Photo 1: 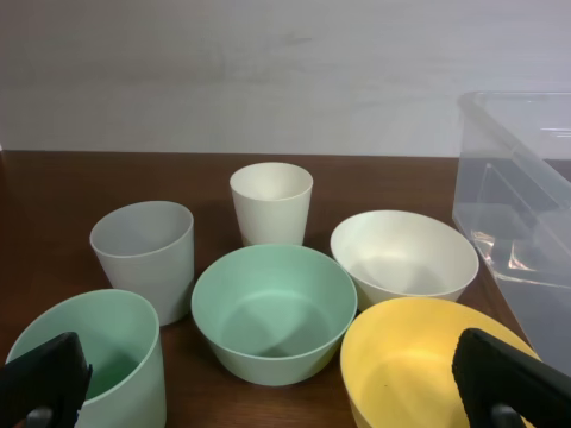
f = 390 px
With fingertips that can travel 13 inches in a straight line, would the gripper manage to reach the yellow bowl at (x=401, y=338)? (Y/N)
Y.

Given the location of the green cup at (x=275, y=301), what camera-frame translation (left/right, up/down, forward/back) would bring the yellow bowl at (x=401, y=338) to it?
3.6 inches to the left, then 0.6 inches up, then 2.1 inches forward.

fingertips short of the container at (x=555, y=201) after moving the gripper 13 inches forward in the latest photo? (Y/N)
N.

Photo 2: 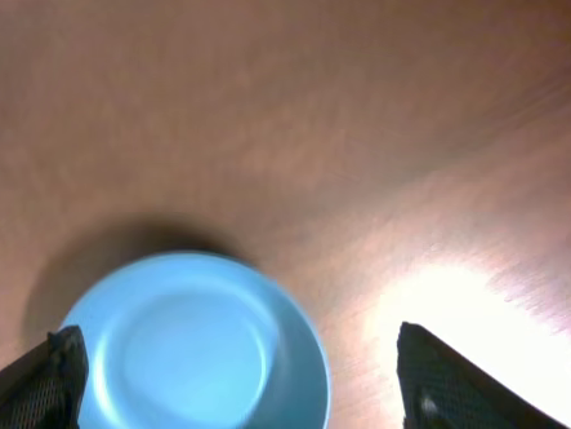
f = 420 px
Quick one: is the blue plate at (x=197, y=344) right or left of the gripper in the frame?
Left.

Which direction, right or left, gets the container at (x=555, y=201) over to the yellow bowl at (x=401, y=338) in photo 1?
Left.

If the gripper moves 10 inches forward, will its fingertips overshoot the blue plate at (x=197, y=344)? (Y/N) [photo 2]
Y.

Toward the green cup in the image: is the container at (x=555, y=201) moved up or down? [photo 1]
Down.

